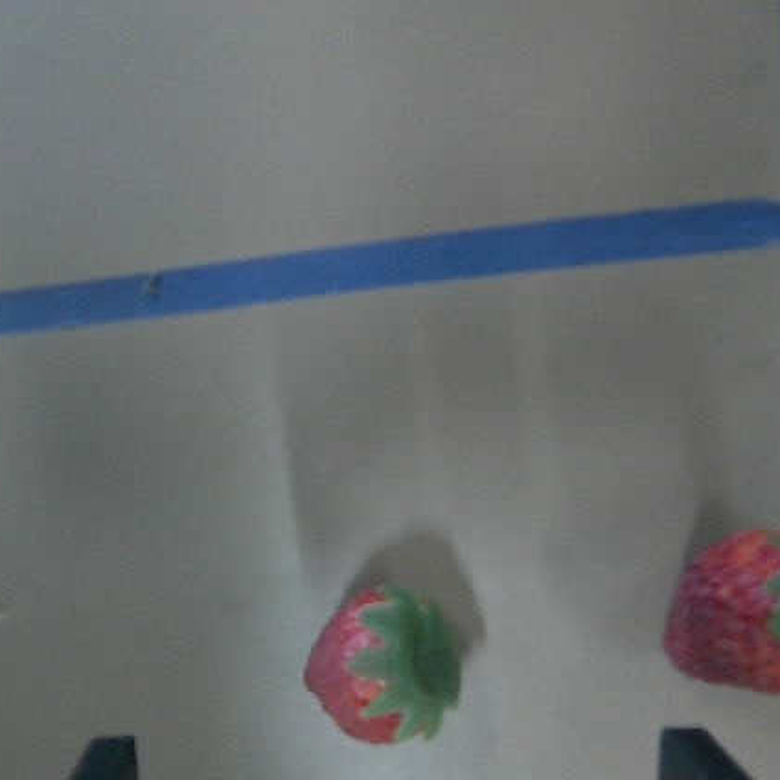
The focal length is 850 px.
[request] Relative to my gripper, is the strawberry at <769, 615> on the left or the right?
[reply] Right
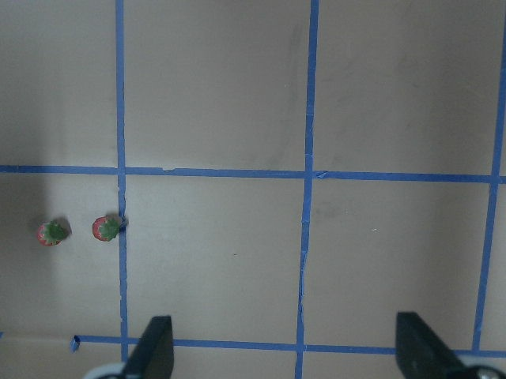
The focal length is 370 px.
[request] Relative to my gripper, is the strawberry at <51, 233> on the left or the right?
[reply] Left
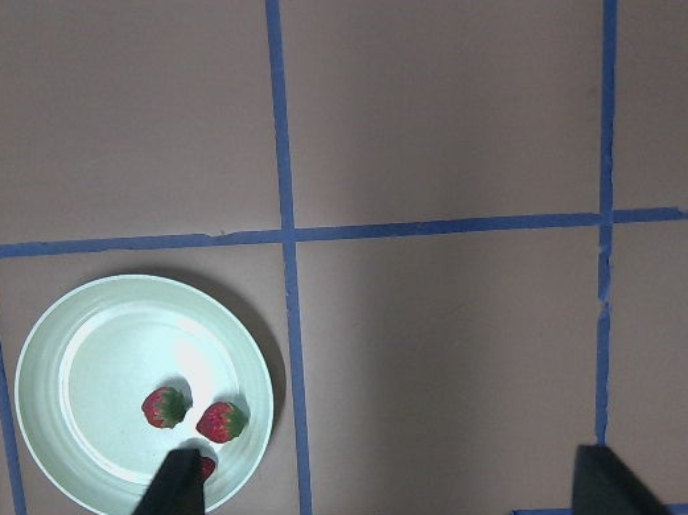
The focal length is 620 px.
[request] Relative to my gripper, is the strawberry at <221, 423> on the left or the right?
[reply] Left
